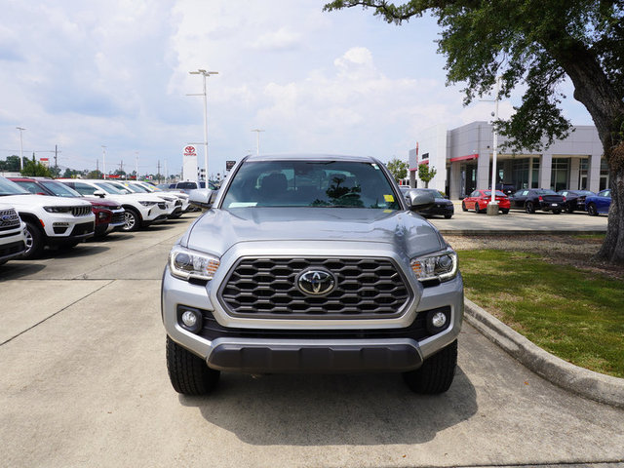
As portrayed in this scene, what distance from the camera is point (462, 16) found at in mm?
8523

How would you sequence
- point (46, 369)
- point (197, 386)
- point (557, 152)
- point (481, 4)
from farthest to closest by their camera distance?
point (557, 152), point (481, 4), point (46, 369), point (197, 386)

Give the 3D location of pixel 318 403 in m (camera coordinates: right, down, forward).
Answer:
(0.05, 1.21, 3.42)

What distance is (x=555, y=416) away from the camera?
327cm

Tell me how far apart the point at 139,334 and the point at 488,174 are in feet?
160

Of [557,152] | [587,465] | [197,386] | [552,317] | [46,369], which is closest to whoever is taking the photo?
[587,465]

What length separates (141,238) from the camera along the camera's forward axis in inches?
544

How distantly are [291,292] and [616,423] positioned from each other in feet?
7.79

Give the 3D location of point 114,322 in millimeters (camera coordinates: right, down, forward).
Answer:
(-2211, 988, 5359)

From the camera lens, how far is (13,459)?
8.87 ft

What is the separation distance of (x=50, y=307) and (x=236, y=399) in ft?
12.2

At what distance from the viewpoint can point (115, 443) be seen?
2891 mm

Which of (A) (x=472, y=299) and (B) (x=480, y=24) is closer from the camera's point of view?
(A) (x=472, y=299)

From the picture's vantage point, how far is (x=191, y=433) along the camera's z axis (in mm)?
3002

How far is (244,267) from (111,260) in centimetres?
769

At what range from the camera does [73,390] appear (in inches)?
142

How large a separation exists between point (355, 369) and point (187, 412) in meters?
1.29

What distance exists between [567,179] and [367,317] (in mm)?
55027

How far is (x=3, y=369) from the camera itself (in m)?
4.01

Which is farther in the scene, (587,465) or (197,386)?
(197,386)

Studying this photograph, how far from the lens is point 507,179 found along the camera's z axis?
54.7 m

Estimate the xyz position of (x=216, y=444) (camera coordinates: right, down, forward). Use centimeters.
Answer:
(-57, 127, 288)

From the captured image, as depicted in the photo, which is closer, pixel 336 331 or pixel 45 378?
pixel 336 331
